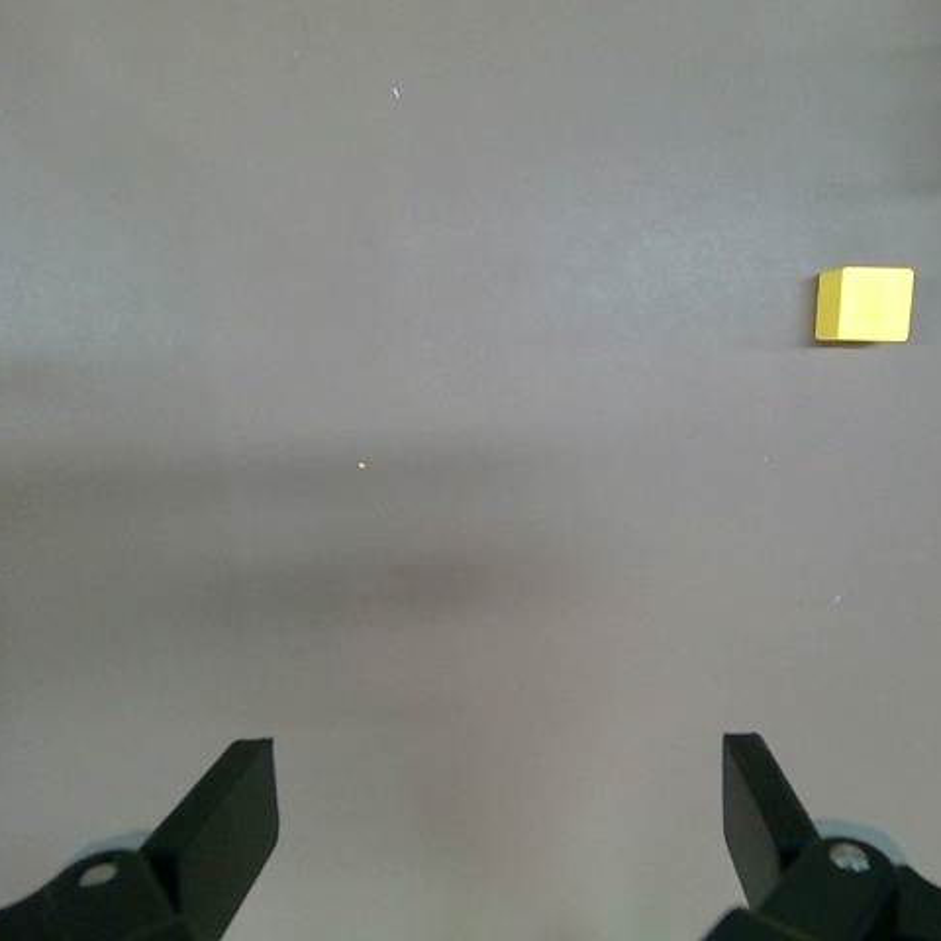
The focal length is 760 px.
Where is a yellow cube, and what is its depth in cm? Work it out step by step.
Position in the image: (865, 302)
Edges: (819, 302), (911, 306)
Apparent span = sqrt((911 - 819)^2 + (306 - 302)^2) = 92 px
True span: about 6.1 cm
Distance from the camera = focal length * true span / apparent span = 760 * 6.1 / 92 = 50.4 cm
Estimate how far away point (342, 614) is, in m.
0.612
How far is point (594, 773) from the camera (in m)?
0.632
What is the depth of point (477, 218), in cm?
55.9
